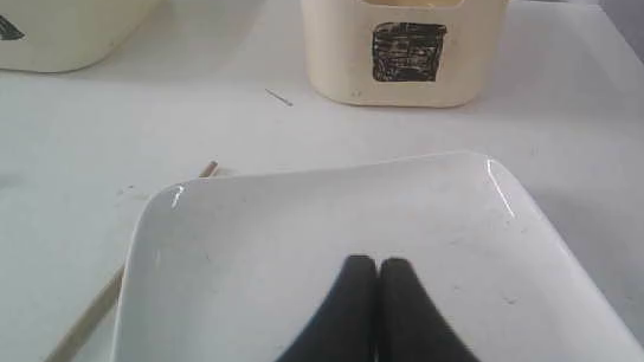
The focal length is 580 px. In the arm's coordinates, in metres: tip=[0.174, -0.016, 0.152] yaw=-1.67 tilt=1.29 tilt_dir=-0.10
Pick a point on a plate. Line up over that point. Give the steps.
Plate: pixel (355, 224)
Where the gripper would land: below the image
Error right in the image: about -0.008 m
Error up in the image: about 0.193 m
Image right, in the arm's axes = (cos(yaw), sin(yaw)) = (cos(-1.67), sin(-1.67)) = (-0.099, -0.995)
Image up, in the arm's axes = (-sin(yaw), cos(yaw)) = (0.995, -0.099)
Move = error right * image right + error up * image up = -0.008 * (-0.099, -0.995) + 0.193 * (0.995, -0.099) = (0.193, -0.011) m
Target = tip + move = (0.174, -0.016) + (0.193, -0.011) = (0.367, -0.027) m
Length of the move = sqrt(0.193^2 + (-0.011)^2) = 0.193 m
Already lined up (within 0.02 m)? 0.193 >= 0.02, so no
